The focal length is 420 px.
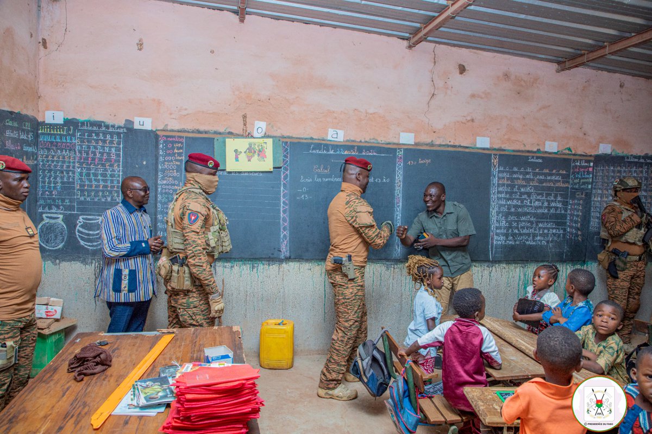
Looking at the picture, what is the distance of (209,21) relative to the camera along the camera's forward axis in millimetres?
4367

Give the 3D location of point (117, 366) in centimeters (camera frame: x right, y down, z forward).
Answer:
(-109, 78, 221)

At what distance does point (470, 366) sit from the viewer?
249 cm

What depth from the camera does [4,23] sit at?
11.8ft

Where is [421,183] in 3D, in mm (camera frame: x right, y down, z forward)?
(1104, -387, 4906)

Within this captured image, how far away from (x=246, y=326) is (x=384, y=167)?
7.66ft

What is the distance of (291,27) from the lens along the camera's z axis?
4555 mm

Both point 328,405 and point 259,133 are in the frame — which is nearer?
point 328,405

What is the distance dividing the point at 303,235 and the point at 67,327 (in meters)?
2.52

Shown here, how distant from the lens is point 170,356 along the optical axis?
237cm

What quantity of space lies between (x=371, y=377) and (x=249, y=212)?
2188mm

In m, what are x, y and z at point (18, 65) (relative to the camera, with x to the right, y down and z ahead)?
(-2.74, -1.35, 3.77)

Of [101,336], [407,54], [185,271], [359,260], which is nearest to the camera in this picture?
[101,336]

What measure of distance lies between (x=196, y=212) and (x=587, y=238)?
4.92 metres

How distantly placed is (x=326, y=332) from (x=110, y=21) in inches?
154

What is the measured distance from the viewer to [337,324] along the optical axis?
12.5ft

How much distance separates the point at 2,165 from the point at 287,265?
106 inches

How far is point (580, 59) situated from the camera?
5.00 metres

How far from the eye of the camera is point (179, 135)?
14.2ft

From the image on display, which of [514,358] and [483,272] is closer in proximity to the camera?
[514,358]

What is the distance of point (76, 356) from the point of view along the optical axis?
7.17 ft

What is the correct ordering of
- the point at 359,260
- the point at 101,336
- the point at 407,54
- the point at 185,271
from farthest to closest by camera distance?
1. the point at 407,54
2. the point at 359,260
3. the point at 185,271
4. the point at 101,336
